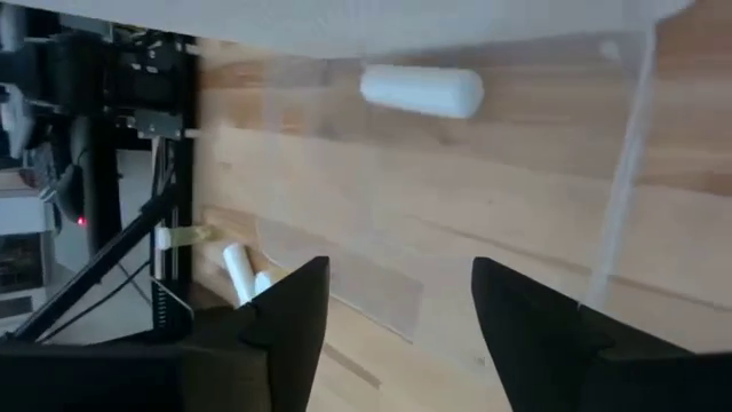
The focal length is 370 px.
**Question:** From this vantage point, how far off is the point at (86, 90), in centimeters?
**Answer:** 42.0 centimetres.

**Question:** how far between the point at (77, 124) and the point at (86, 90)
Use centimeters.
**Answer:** 49.3 centimetres.

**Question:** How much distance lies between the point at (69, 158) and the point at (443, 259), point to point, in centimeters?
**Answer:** 96.1 centimetres.

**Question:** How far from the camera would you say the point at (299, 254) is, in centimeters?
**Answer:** 35.7 centimetres.

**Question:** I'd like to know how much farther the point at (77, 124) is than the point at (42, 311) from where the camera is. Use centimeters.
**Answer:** 35.2 centimetres.

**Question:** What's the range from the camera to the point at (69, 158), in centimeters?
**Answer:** 85.0 centimetres.

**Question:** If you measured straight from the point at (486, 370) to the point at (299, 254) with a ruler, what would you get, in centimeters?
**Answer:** 19.6 centimetres.

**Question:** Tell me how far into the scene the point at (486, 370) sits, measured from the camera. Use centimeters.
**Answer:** 22.8 centimetres.

